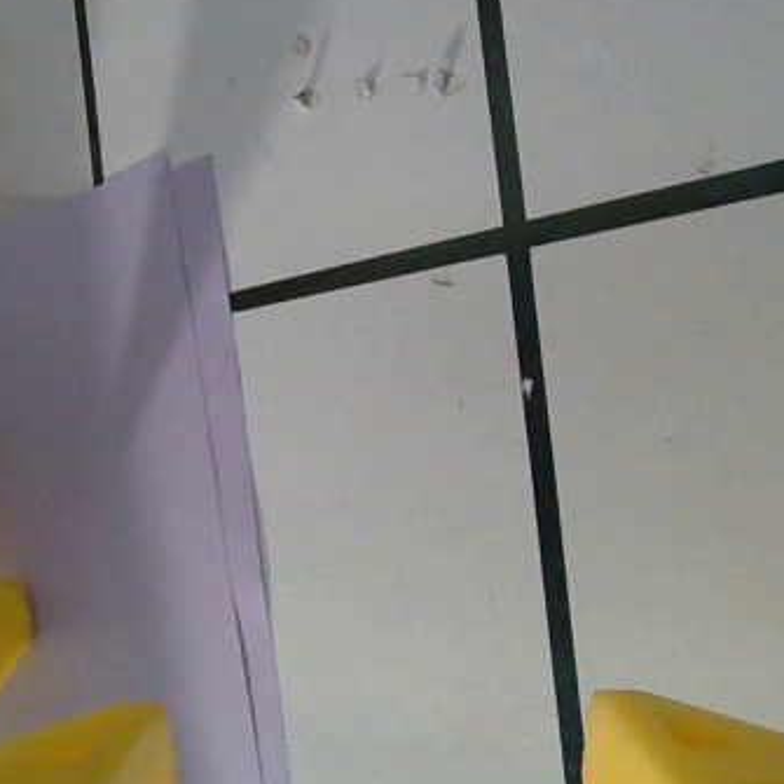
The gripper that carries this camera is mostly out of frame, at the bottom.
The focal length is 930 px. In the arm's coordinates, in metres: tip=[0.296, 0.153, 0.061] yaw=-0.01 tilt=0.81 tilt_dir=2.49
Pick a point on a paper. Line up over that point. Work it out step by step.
Paper: pixel (76, 326)
Where the gripper would land: (603, 636)
Offset right in the image: about -0.127 m
Offset up in the image: about 0.052 m
Image right, in the arm's axes = (cos(yaw), sin(yaw)) = (cos(-0.01), sin(-0.01)) = (1.000, -0.010)
Image up, in the arm's axes = (-sin(yaw), cos(yaw)) = (0.010, 1.000)
Move = offset right * image right + offset up * image up = -0.127 * (1.000, -0.010) + 0.052 * (0.010, 1.000) = (-0.126, 0.053) m
New position = tip + move = (0.296, 0.153) + (-0.126, 0.053) = (0.170, 0.206) m
Length of the move = sqrt((-0.126)^2 + 0.053^2) = 0.137 m
Lined up before the move (within 0.02 m)? 0.137 >= 0.02, so no
